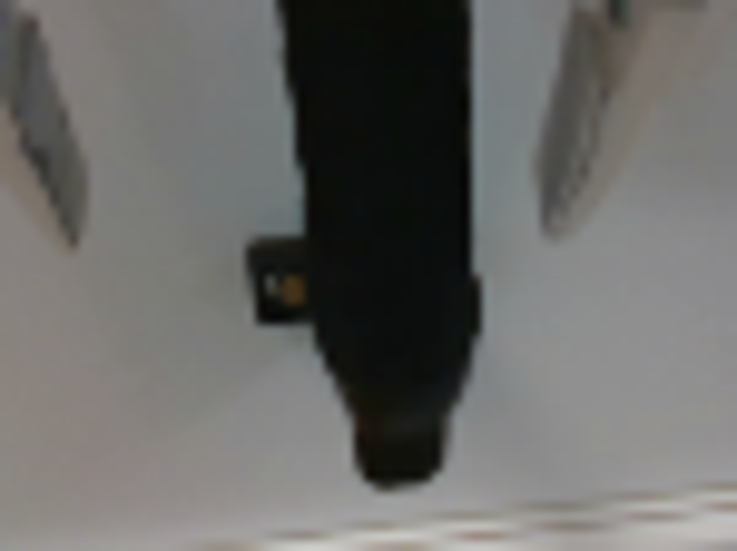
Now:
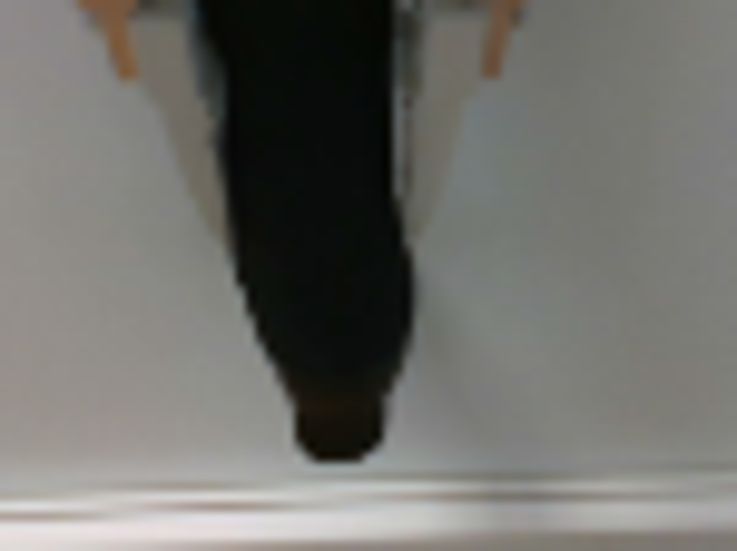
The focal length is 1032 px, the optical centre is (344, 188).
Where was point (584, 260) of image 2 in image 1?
out of view
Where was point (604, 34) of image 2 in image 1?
out of view
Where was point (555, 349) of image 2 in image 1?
out of view
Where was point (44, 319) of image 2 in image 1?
out of view
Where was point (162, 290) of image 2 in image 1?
out of view
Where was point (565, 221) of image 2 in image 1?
out of view
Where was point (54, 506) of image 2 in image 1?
out of view
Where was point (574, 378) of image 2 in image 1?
out of view
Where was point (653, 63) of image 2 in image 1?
out of view
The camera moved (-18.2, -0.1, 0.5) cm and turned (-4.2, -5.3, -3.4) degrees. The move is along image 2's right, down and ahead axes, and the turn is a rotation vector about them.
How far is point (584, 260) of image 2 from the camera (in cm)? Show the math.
Same point in image 1: out of view, so can't triangulate
Depth ≈ 27.4 cm
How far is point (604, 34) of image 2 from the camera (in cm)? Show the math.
Same point in image 1: out of view, so can't triangulate
Depth ≈ 24.5 cm
